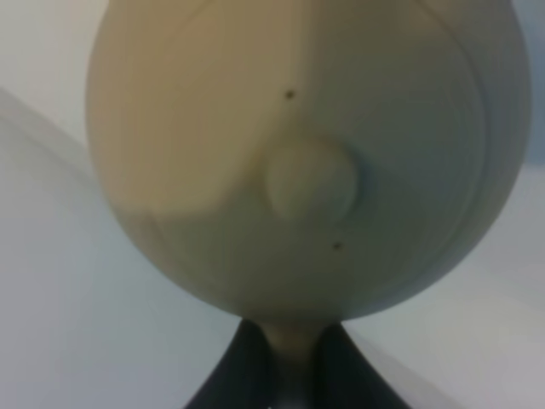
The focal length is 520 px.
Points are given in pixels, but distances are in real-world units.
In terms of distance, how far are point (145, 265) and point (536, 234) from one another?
26.8 centimetres

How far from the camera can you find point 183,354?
0.380m

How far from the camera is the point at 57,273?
382 mm

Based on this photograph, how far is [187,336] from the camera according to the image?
384 millimetres

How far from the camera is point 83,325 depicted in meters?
0.383

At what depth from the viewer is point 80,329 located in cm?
38.3

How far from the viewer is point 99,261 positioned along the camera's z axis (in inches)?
15.33

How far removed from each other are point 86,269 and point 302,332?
32.2cm

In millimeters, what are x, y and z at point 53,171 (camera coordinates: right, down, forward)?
(-162, -23, 387)

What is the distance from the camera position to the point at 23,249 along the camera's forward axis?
37.6 centimetres

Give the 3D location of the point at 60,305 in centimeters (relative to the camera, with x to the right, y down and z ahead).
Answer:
(-15.4, 7.5, 38.1)

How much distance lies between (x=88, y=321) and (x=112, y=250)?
0.055 metres

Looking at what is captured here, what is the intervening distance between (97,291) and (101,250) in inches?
1.19

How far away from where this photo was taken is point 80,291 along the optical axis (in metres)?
0.385

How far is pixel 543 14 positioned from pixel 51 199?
330 mm

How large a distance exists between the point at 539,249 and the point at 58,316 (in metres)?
0.318

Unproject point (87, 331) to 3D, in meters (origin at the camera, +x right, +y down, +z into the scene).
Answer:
(-0.135, 0.094, 0.383)

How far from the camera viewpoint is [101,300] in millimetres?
387
